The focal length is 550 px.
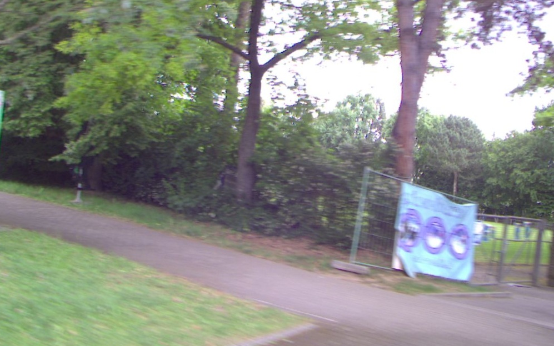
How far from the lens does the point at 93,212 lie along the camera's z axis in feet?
44.6

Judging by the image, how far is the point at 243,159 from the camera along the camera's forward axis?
47.3 feet

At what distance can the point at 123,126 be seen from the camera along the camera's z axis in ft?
52.7

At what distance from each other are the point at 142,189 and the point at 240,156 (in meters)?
5.55

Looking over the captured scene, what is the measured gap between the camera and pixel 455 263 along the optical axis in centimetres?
1198

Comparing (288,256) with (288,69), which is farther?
(288,69)

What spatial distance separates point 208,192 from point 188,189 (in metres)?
2.43

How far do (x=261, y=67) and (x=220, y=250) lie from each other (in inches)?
206

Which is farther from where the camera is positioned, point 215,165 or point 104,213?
point 215,165

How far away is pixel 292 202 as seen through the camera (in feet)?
44.0

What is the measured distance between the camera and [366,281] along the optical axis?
9.74m

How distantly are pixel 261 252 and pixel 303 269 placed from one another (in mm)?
1185

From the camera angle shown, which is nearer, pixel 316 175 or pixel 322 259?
pixel 322 259

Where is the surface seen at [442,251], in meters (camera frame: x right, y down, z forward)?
(3.61, 1.65, 11.77)

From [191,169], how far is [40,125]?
4407mm

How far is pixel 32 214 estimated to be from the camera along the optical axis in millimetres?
11643

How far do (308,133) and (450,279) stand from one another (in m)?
5.18

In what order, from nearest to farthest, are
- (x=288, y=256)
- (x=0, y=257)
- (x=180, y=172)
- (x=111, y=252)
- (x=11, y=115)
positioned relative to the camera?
1. (x=0, y=257)
2. (x=111, y=252)
3. (x=288, y=256)
4. (x=11, y=115)
5. (x=180, y=172)

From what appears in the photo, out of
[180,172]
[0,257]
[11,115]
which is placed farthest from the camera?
[180,172]

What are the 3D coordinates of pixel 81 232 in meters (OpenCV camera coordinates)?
(-3.57, 1.05, 10.12)

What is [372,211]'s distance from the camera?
11489mm

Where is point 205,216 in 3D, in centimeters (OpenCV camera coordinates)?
(-192, 114, 1485)

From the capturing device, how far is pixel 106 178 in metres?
20.4
